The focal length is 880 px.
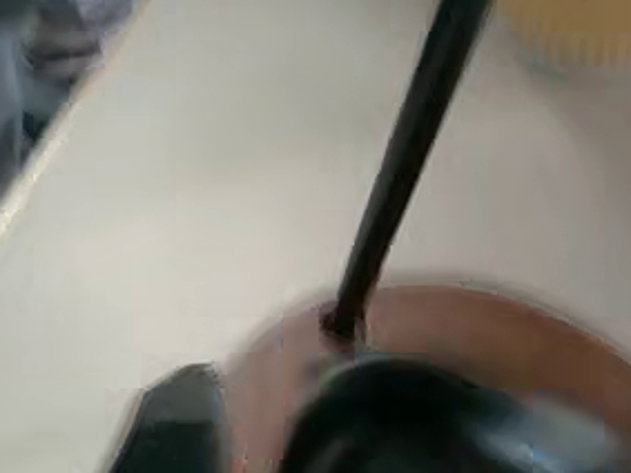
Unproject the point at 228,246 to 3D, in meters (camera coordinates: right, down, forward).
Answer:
(-0.020, 0.002, 0.201)

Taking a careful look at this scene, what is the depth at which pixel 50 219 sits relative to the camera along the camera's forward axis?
0.196 metres

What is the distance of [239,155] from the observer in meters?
0.216

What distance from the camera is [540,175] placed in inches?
8.94

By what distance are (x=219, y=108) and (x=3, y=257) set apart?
67 mm

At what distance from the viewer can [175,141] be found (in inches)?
8.44

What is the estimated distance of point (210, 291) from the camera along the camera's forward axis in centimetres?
19.4

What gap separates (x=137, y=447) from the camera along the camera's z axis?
76mm

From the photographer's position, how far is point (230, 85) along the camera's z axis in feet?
0.744

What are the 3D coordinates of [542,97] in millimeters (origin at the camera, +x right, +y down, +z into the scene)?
(58, -36, 241)

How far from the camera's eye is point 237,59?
0.232 metres

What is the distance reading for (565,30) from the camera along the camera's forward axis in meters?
0.234

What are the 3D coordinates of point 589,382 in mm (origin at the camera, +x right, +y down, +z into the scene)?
(49, 27, 168)
